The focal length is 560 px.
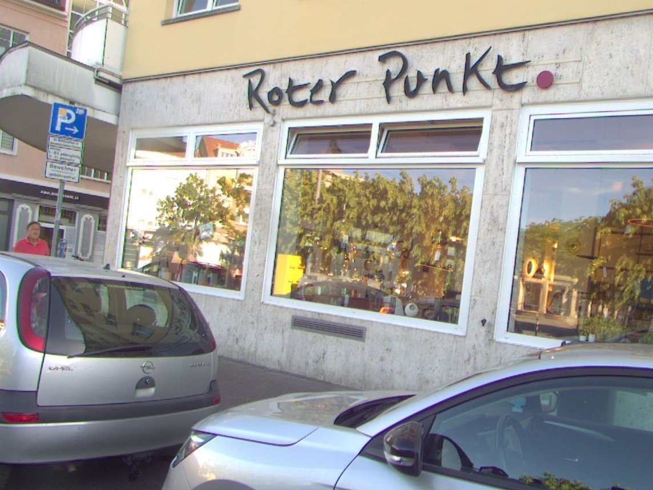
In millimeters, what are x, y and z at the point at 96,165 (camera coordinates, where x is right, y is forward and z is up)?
(-6221, 16592, 2034)

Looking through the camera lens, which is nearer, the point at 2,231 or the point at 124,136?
the point at 124,136

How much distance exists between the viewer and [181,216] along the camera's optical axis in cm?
1171

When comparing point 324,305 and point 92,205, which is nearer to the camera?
point 324,305

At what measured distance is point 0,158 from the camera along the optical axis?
2566cm

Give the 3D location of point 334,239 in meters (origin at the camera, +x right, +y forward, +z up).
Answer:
(0.32, 20.40, 0.16)

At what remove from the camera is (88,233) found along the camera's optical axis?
2724cm

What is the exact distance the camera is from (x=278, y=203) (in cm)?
847

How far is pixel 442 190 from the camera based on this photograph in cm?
1257

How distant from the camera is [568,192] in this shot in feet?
36.3

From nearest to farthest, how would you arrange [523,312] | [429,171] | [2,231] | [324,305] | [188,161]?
[523,312] < [429,171] < [324,305] < [188,161] < [2,231]

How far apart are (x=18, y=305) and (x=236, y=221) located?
1311 centimetres

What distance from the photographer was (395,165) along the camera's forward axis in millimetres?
7231

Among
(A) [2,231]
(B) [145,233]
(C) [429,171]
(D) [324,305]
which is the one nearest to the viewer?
(C) [429,171]

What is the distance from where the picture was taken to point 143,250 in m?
10.7

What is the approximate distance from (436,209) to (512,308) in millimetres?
6392

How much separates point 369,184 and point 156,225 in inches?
242

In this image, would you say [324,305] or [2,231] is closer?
[324,305]

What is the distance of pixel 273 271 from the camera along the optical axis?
8.39 m

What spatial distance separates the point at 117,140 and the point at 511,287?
8977mm

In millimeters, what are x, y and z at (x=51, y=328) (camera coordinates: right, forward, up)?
(-1582, 3465, -476)

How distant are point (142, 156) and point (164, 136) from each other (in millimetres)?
927

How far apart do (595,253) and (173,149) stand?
8.58 metres
